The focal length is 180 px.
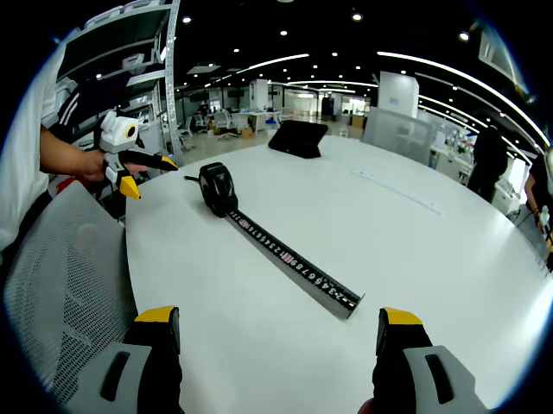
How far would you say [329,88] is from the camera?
4.738 m

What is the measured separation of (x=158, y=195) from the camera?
0.393 metres

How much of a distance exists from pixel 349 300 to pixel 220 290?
0.465ft

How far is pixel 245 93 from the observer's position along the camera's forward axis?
16.013ft

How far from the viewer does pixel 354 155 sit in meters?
0.619

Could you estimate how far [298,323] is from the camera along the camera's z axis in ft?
0.531

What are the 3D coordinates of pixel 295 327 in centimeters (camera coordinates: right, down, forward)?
(1.6, 10.7, 15.8)

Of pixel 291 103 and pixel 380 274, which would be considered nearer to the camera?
pixel 380 274

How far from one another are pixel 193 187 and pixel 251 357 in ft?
1.290

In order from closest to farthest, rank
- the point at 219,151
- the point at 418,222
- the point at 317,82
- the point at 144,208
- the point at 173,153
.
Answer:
the point at 418,222, the point at 144,208, the point at 173,153, the point at 219,151, the point at 317,82

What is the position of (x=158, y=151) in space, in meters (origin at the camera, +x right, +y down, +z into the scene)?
(-0.846, -0.477, 1.019)

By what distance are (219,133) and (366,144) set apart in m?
4.550

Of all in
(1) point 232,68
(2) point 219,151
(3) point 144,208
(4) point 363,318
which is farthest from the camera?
(1) point 232,68

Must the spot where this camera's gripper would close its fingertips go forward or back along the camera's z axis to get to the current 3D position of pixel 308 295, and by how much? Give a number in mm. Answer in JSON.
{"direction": "forward", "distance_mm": 62}

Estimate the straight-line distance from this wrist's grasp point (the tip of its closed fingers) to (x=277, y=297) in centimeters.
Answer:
6.7

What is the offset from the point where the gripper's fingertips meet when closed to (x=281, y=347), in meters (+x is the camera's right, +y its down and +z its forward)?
(-0.002, 0.058, 0.015)

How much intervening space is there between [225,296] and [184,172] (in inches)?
18.13

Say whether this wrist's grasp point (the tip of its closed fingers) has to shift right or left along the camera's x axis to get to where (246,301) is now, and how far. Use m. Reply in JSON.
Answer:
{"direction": "left", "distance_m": 0.039}

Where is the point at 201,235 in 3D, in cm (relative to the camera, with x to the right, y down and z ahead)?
(-12.1, 2.6, 26.8)

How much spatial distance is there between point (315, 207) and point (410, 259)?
0.191m

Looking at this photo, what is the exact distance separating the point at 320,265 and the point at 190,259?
0.575 feet

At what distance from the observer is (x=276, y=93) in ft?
15.999

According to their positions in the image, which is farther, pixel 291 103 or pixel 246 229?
pixel 291 103

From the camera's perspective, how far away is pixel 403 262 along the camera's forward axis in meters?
0.218

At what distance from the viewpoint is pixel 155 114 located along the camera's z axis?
107.0 cm

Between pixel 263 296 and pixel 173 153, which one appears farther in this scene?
pixel 173 153

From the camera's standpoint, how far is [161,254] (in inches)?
9.15
